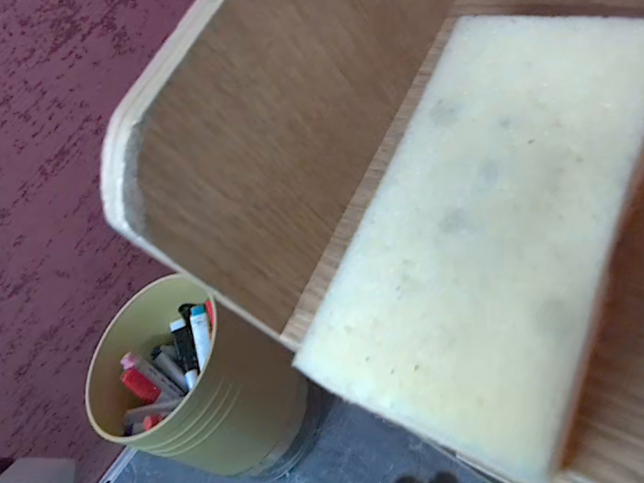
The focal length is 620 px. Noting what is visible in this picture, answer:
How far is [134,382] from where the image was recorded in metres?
0.513

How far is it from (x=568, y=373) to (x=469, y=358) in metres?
0.023

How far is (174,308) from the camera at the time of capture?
1.770 feet

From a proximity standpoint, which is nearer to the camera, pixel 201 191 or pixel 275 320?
pixel 201 191

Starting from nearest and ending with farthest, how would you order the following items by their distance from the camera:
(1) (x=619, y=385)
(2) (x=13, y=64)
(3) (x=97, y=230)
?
(1) (x=619, y=385), (2) (x=13, y=64), (3) (x=97, y=230)

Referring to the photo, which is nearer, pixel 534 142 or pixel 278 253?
pixel 534 142

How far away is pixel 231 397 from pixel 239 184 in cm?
32.0

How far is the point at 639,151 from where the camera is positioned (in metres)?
0.143

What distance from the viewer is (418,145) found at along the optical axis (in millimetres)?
179

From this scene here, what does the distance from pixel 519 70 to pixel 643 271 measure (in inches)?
2.51

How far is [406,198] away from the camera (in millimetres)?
173

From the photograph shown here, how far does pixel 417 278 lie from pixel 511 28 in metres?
0.081

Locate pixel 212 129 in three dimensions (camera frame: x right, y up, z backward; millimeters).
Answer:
(-28, 29, -169)

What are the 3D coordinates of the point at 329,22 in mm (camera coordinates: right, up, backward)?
(3, 64, -188)

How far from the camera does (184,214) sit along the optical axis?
169mm

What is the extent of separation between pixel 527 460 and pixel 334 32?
12.7cm

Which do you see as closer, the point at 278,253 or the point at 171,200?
the point at 171,200

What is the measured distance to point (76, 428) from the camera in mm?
698

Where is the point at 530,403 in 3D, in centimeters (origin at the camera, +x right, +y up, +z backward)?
(4.5, -3.2, -13.2)

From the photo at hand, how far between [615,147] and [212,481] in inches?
21.05

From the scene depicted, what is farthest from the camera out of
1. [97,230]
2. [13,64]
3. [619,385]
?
[97,230]

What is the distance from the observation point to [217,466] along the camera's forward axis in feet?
1.704

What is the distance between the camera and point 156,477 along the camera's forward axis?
64.0 cm
